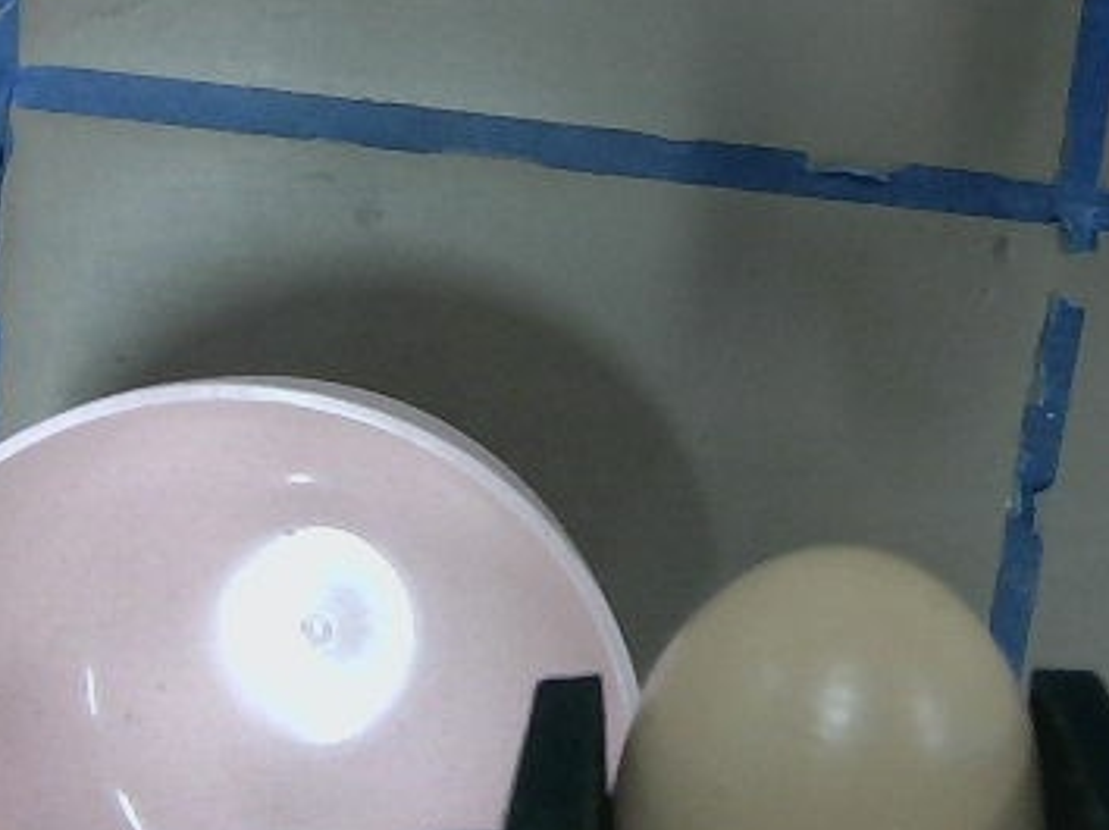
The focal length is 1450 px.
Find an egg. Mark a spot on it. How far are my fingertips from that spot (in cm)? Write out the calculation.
Where the fingertips would meet: at (813, 764), depth: about 16.0 cm
Egg: at (828, 778), depth: about 13.3 cm
Forward = object depth - fingertip depth = 13.3 - 16.0 = -2.7 cm
Right of the fingertips: about -0.1 cm
Down from the fingertips: about -0.9 cm
Total distance = sqrt(forward^2 + right^2 + down^2) = sqrt((-2.7)^2 + (-0.1)^2 + (-0.9)^2) = 2.8 cm
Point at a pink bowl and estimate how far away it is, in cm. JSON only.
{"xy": [208, 646], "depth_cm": 32.2}
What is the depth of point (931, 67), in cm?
32.1
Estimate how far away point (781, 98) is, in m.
0.32
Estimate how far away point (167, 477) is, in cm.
30.6
